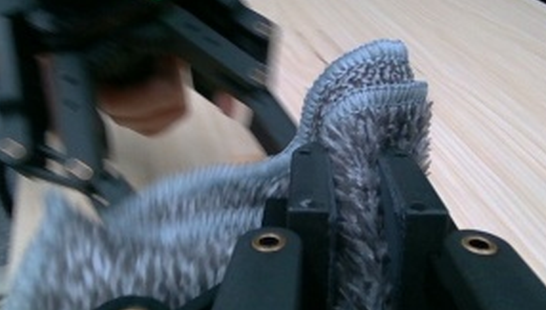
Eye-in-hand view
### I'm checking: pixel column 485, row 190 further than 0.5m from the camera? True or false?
False.

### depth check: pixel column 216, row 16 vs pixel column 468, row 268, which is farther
Pixel column 216, row 16 is the more distant one.

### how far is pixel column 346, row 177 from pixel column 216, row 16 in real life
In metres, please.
Looks like 0.113m.

